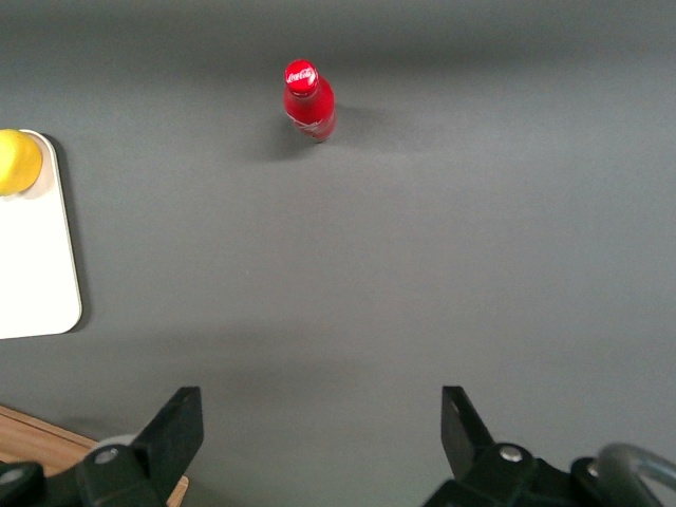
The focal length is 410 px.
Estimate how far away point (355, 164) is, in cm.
52.0
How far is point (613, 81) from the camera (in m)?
0.513
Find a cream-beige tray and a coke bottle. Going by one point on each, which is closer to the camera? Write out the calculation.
Cream-beige tray: at (37, 275), depth ≈ 52.9 cm
Coke bottle: at (308, 100), depth ≈ 36.6 cm
Depths: 36.6 < 52.9
Closer: coke bottle
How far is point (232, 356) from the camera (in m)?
0.545
